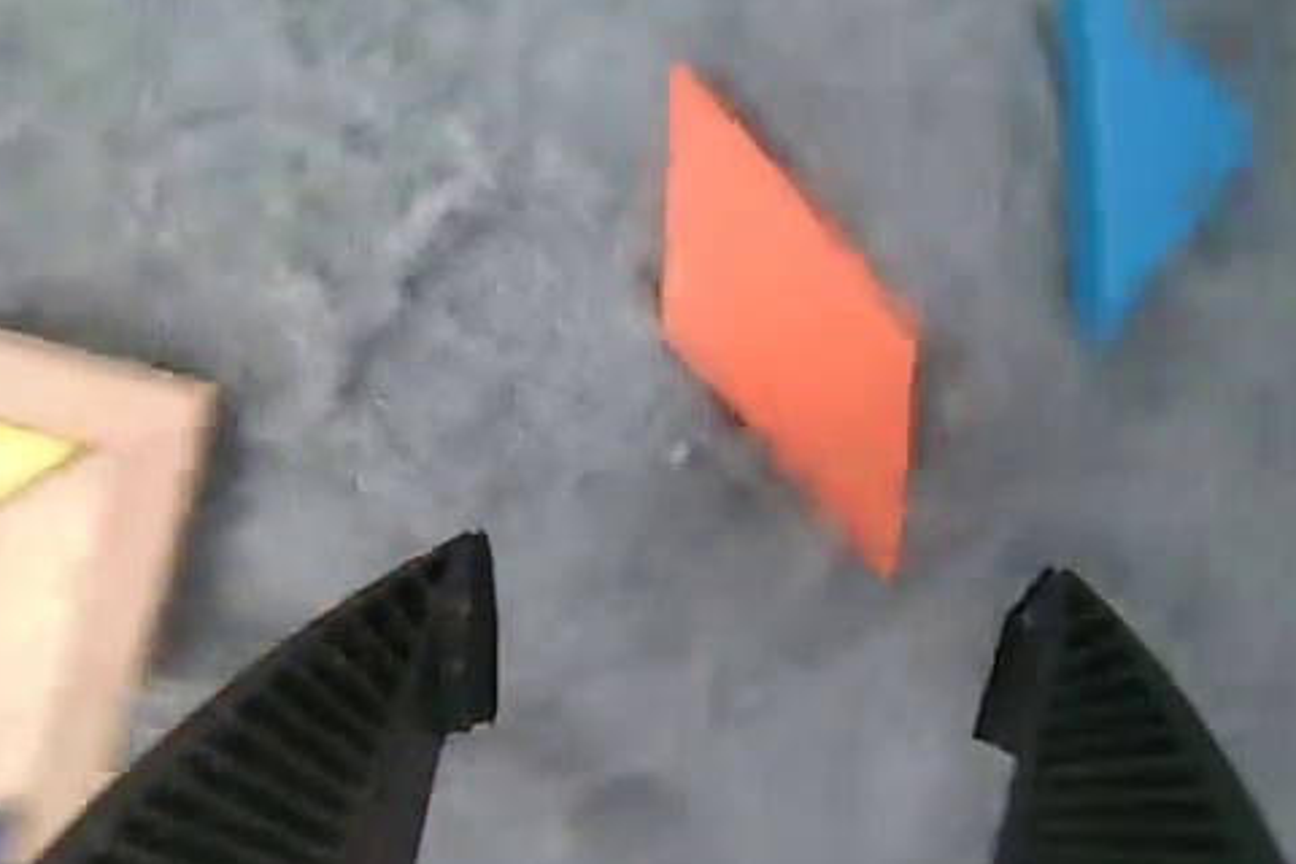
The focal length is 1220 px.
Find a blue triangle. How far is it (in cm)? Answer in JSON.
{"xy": [1135, 128], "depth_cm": 17.4}
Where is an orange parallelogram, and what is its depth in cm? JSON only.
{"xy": [792, 314], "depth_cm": 17.1}
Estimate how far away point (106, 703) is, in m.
0.172
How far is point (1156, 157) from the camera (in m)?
0.175
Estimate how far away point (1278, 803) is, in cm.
19.6
